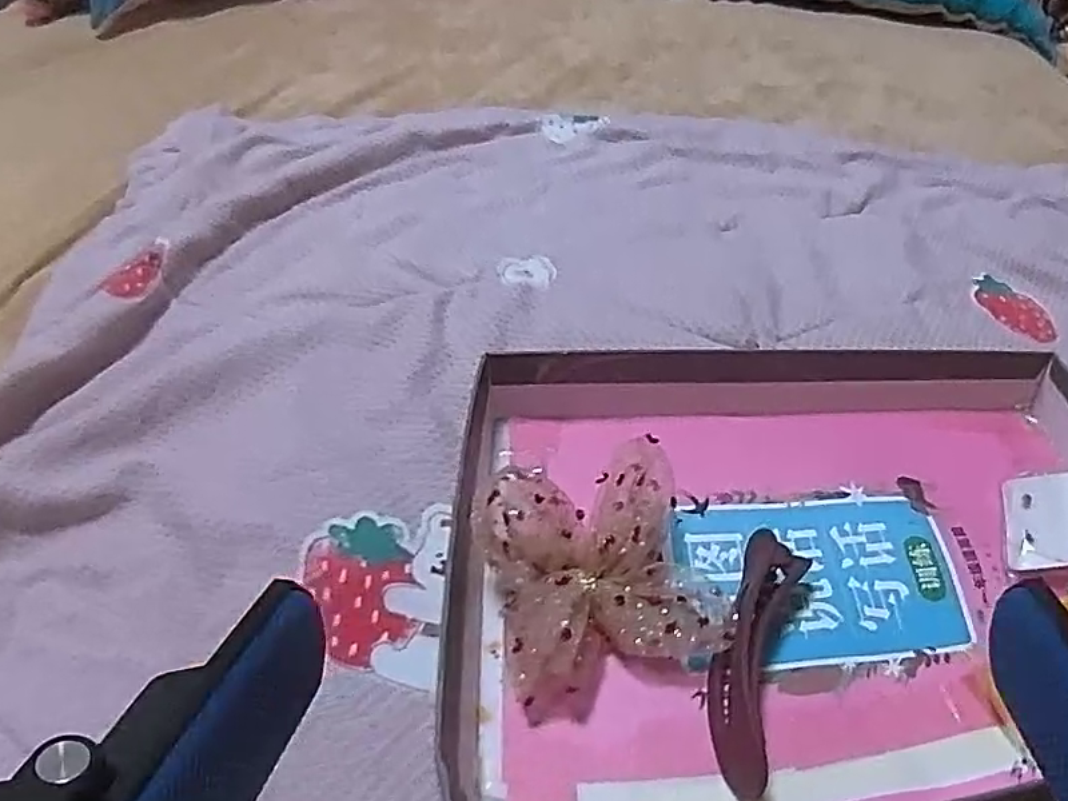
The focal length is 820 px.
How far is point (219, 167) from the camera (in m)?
0.537
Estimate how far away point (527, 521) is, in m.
0.301
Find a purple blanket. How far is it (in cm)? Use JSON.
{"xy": [521, 212], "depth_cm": 53.2}
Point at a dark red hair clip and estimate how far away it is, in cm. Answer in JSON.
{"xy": [750, 673], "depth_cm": 26.5}
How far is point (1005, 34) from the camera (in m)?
1.129
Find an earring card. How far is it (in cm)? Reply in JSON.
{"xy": [1048, 515], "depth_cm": 34.3}
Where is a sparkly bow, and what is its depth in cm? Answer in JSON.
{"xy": [608, 580], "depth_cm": 30.0}
